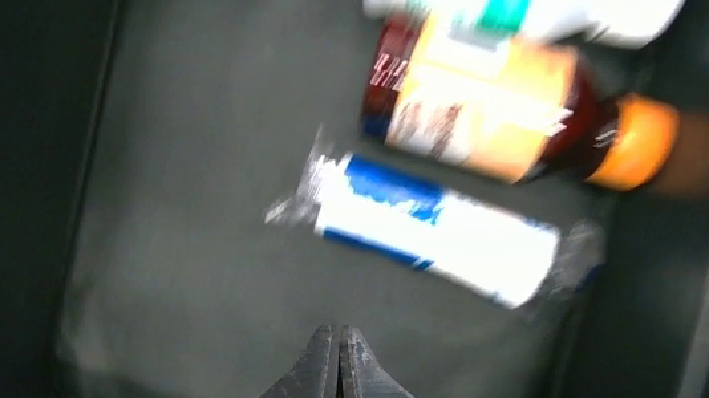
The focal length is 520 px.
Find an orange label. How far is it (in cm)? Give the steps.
Position in the image: (481, 104)
Endpoints: (404, 77), (560, 120)
Apparent size = √((560 - 404)² + (120 - 77)²) = 162 px
Real size ≈ 5.0 cm
Depth = focal length · real size / apparent size = 520 · 5.0 / 162 = 16.0 cm
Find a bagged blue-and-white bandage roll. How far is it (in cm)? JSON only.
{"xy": [510, 256], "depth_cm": 17.8}
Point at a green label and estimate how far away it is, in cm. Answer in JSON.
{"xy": [510, 0], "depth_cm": 16.5}
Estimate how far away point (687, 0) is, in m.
0.173
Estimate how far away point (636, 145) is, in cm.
16.9
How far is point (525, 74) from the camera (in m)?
0.160
